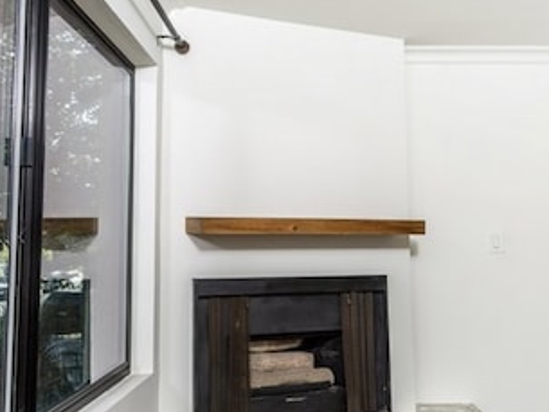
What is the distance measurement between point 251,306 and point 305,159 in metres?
0.80

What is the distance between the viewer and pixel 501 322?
3.13 meters

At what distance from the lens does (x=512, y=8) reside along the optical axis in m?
2.63

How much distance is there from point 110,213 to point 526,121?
2.41 metres

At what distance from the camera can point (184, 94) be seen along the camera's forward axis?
280cm

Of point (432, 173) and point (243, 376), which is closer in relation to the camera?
point (243, 376)

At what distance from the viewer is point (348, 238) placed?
2903 millimetres

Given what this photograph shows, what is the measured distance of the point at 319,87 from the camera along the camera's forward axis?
293cm

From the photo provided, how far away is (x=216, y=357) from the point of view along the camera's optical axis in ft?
8.56

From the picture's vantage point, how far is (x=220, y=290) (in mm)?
2662

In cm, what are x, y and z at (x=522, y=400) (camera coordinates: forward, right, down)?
(308, 146, 114)

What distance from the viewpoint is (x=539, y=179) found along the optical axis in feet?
10.4

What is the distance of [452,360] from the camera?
3150mm

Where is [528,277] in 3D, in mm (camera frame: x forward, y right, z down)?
(3126, 1519, 431)

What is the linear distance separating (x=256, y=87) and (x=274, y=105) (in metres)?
0.13

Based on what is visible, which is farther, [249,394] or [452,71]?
[452,71]

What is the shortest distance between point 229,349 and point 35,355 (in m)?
1.06

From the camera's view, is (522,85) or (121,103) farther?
(522,85)

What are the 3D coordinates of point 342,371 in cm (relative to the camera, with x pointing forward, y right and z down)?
(280, 36, 84)

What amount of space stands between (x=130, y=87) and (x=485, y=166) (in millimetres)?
2030

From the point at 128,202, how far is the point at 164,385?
86cm
